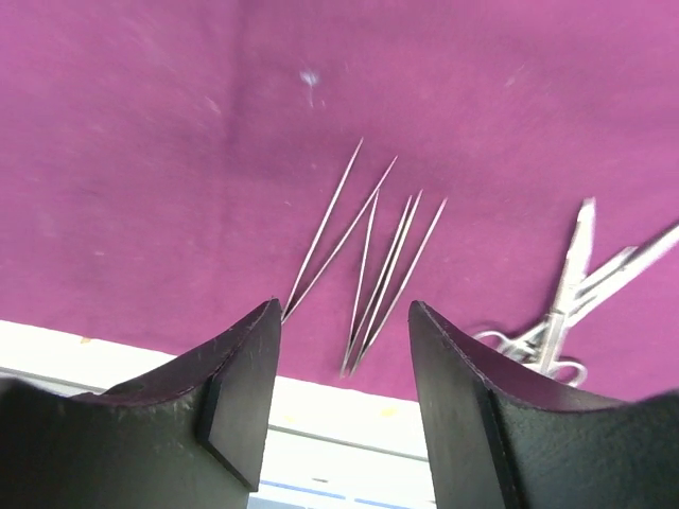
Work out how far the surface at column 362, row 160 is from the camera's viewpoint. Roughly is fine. 19 cm
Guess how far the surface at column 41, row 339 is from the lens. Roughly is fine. 28 cm
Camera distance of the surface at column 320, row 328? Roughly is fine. 25 cm
